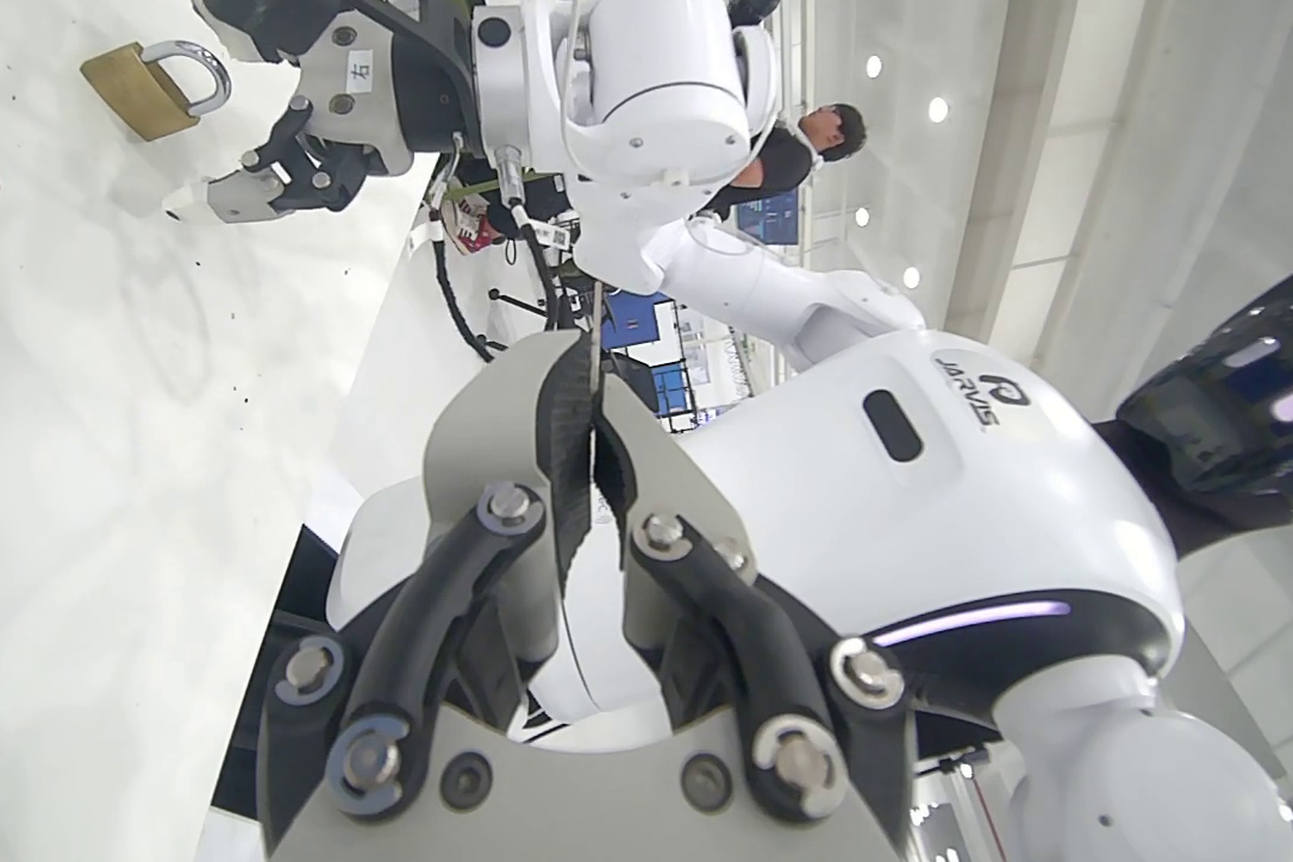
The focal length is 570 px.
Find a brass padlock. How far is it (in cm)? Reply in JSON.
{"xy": [137, 94], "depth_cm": 26.7}
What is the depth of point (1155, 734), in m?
0.285
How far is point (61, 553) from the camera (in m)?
0.213
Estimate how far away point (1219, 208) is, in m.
3.218
